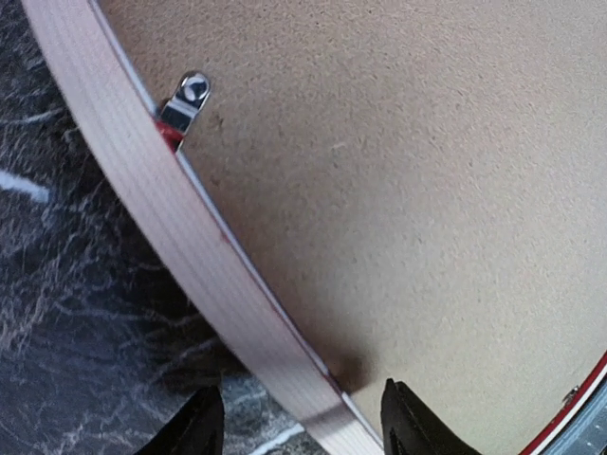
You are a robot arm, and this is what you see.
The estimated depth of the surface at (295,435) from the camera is 0.115m.
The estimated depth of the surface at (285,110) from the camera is 0.083m.
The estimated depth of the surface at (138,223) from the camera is 0.070m.
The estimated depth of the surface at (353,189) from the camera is 0.091m.
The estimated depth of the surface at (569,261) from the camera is 0.121m.
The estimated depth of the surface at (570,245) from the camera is 0.119m.
